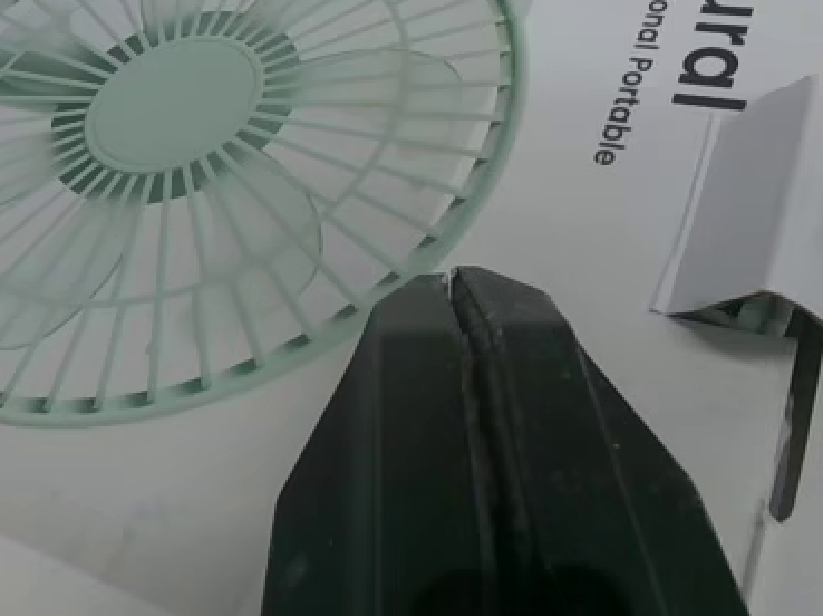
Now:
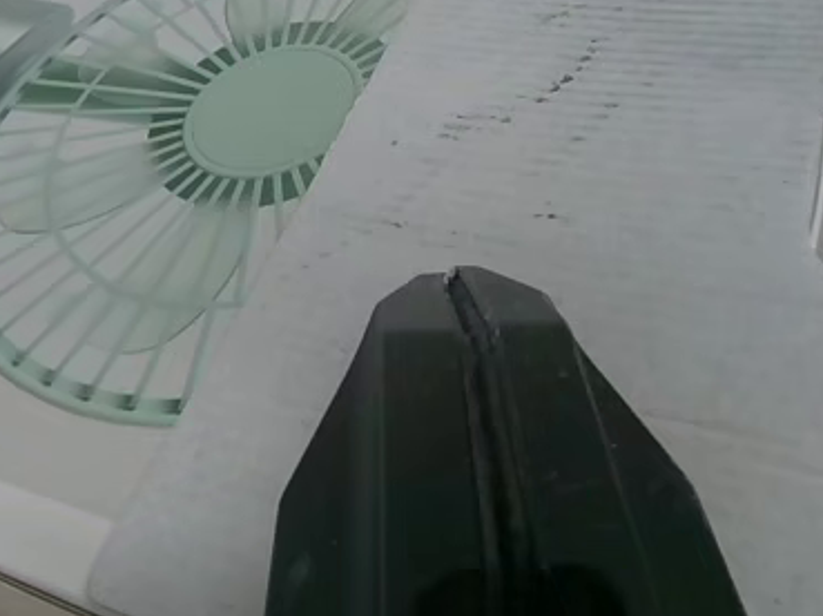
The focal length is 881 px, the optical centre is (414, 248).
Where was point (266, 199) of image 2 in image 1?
[155, 196]
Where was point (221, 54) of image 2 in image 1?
[132, 42]
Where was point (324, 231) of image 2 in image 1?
[206, 230]
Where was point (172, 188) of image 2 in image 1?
[67, 181]
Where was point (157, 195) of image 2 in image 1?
[51, 187]
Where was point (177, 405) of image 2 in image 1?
[43, 404]
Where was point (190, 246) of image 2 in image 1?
[77, 241]
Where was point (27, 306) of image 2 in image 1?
out of view
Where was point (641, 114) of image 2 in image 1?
[530, 120]
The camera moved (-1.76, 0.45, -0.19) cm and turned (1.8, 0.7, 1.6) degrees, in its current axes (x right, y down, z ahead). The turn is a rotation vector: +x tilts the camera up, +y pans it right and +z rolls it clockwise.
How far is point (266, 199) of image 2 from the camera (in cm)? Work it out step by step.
Match in image 1: (155, 196)
Lens distortion: small
Without the rotation = (155, 196) rotated by (-1.8, -0.7, -1.6) degrees = (143, 231)
Parallax in x = 143 − 266 = -123 px
Pixels from centre = 143 − 414 = -271 px
Depth = (focal length × move right − pixels from centre × move ahead) / parallax = (881 × (-1.76) − (-271) × (-0.19)) / (-123) = (-1550.56 − 51.49) / (-123) = -1602.05 / (-123) = 13.0 cm
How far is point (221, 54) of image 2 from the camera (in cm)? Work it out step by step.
Match in image 1: (132, 42)
Lens distortion: small
Without the rotation = (132, 42) rotated by (-1.8, -0.7, -1.6) degrees = (117, 78)
Parallax in x = 117 − 221 = -104 px
Pixels from centre = 117 − 414 = -297 px
Depth = (focal length × move right − pixels from centre × move ahead) / parallax = (881 × (-1.76) − (-297) × (-0.19)) / (-104) = (-1550.56 − 56.43) / (-104) = -1606.99 / (-104) = 15.5 cm
